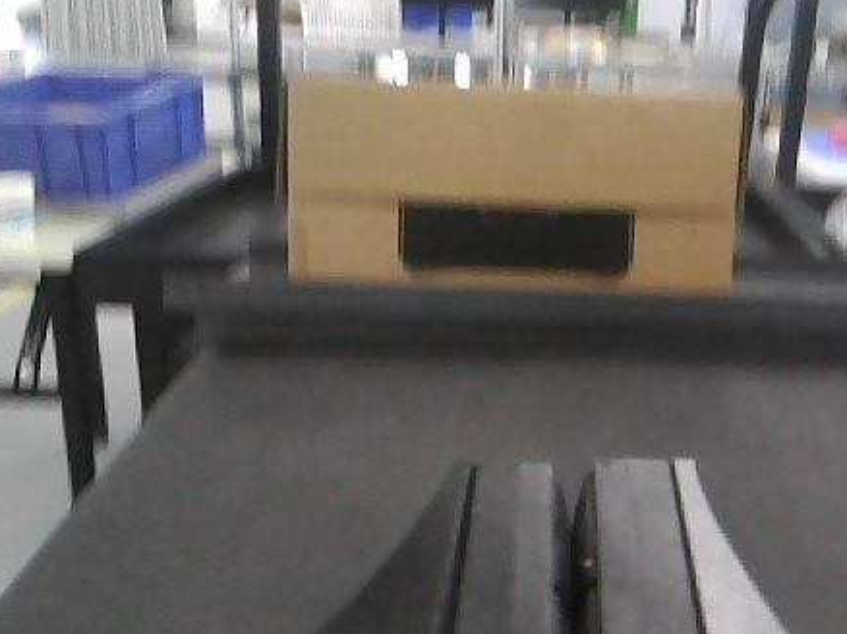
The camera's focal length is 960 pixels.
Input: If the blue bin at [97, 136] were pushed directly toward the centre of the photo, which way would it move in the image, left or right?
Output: Right.
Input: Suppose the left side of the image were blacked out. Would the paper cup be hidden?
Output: Yes.
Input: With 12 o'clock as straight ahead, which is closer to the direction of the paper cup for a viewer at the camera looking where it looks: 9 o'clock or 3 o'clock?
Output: 9 o'clock.
